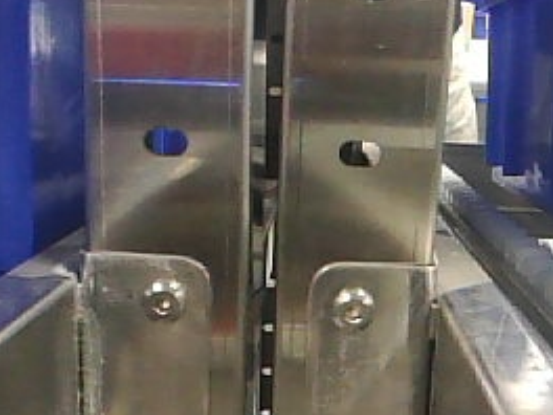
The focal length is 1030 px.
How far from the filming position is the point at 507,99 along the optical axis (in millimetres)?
797

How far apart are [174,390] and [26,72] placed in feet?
0.44

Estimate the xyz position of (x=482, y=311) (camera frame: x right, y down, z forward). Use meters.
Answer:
(0.063, 0.032, 0.313)

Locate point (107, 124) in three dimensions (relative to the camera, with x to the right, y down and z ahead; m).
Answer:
(-0.045, -0.022, 0.278)

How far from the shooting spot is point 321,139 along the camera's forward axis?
0.937 ft

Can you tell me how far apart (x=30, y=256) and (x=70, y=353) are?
0.236ft

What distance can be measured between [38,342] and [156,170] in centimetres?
5.8

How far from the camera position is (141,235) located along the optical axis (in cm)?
30.6

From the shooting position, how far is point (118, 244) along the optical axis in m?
0.31

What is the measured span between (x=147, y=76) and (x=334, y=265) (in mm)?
82

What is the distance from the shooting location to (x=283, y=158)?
0.948 ft

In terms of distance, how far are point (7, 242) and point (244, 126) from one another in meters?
0.13

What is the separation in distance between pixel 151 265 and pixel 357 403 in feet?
0.26

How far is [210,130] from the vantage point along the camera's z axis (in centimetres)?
28.8

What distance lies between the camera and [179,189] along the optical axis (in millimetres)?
297

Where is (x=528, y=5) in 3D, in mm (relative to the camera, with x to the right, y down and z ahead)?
(179, -143, 735)

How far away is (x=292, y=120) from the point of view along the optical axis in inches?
11.13

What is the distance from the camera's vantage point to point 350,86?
0.919 feet
